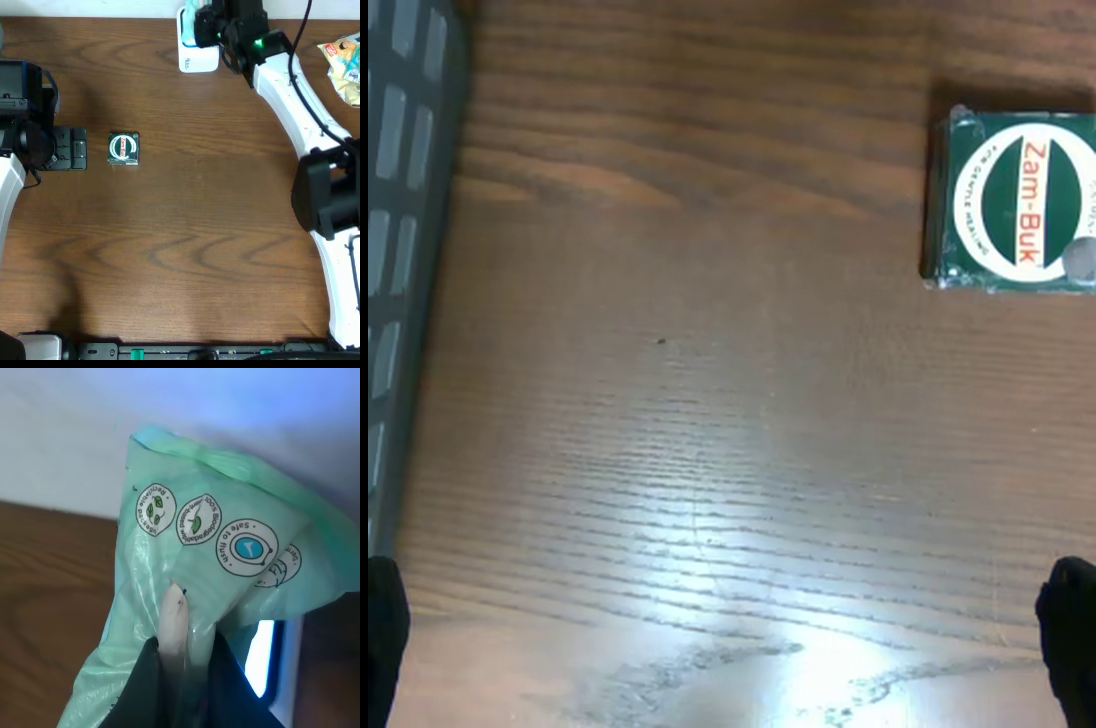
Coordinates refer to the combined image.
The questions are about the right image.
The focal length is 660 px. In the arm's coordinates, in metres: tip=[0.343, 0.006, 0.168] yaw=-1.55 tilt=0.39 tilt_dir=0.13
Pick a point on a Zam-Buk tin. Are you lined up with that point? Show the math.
Zam-Buk tin: at (1026, 202)
Where the gripper would land: (733, 418)
Gap right in the image: about 0.105 m
Gap up in the image: about 0.083 m
Image right, in the arm's axes = (cos(yaw), sin(yaw)) = (cos(-1.55), sin(-1.55)) = (0.021, -1.000)
Image up, in the arm's axes = (-sin(yaw), cos(yaw)) = (1.000, 0.021)
Move = gap right * image right + gap up * image up = 0.105 * (0.021, -1.000) + 0.083 * (1.000, 0.021) = (0.085, -0.103) m
Target = tip + move = (0.343, 0.006) + (0.085, -0.103) = (0.428, -0.097) m
Distance to move = sqrt(0.085^2 + (-0.103)^2) = 0.134 m
Lined up (within 0.02 m)? 0.134 >= 0.02, so no
